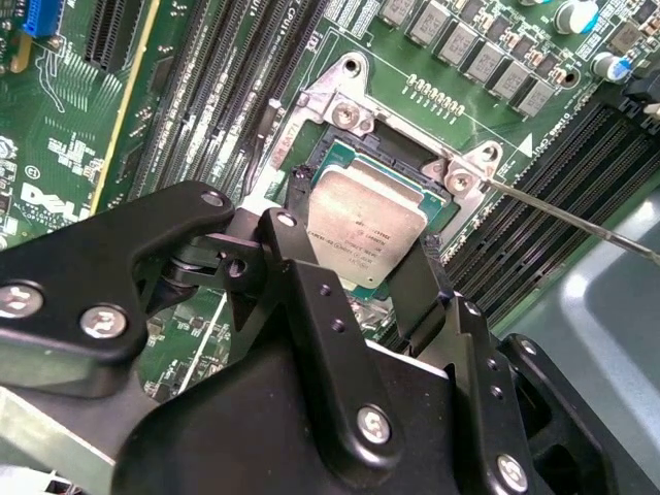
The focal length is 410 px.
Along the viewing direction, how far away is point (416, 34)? 4.6 inches.
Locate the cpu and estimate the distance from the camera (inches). (366, 231), 5.7 inches
